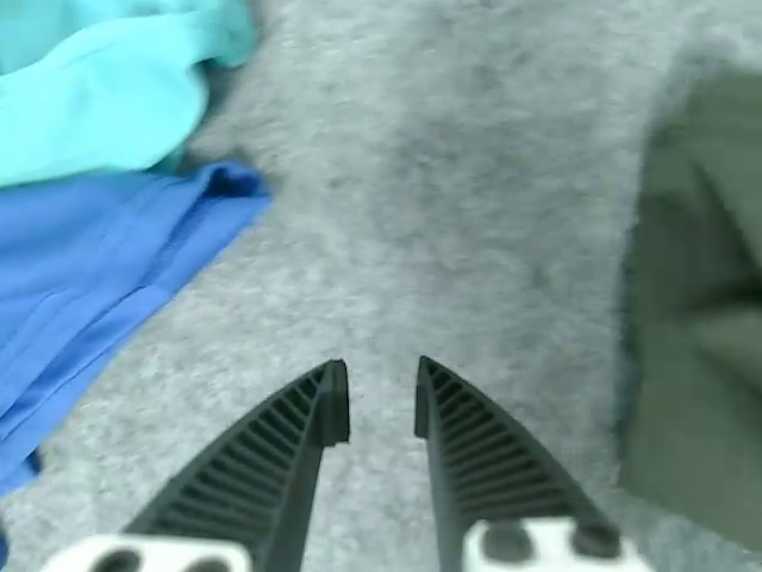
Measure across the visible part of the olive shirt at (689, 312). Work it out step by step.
Actual size: about 14.5 cm
Edges: (689, 99), (689, 517)
Size in the image = 517 - 99 = 418 px
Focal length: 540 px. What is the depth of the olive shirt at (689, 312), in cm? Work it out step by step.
Distance = focal length * actual size / size in the image = 540 * 14.5 / 418 = 18.7 cm
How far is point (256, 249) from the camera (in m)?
0.202
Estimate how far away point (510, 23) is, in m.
0.194
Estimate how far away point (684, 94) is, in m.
0.193
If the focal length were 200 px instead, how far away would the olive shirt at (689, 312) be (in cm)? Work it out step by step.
Distance = focal length * actual size / size in the image = 200 * 14.5 / 418 = 6.9 cm
